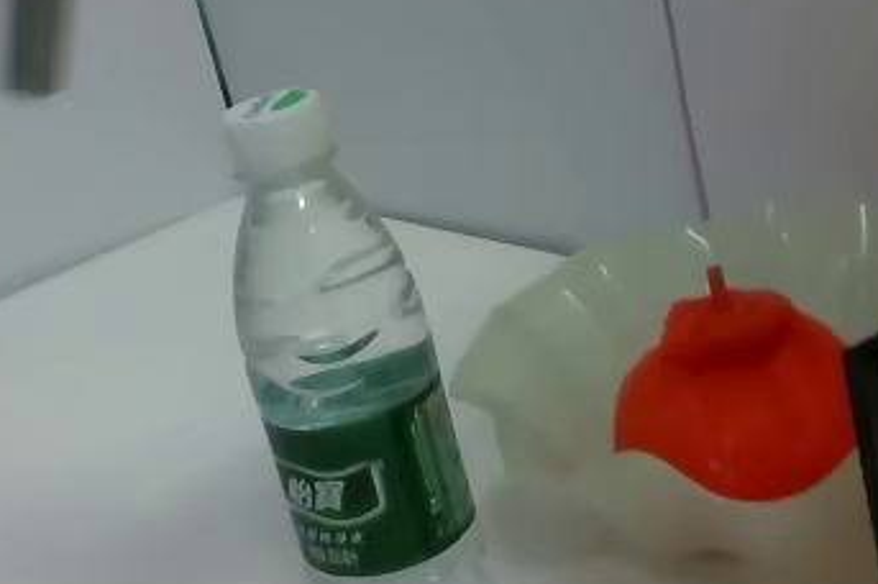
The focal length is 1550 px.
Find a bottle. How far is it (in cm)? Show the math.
Location: (331, 313)
Edge pixels: (255, 391), (431, 345)
Size in pixels = sqrt((431 - 255)**2 + (391 - 345)**2) = 182 px
Actual size ~ 5.7 cm
Depth = focal length * actual size / size in pixels = 1550 * 5.7 / 182 = 48.5 cm
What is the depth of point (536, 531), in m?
0.548
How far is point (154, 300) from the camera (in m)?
0.882
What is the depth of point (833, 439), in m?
0.483
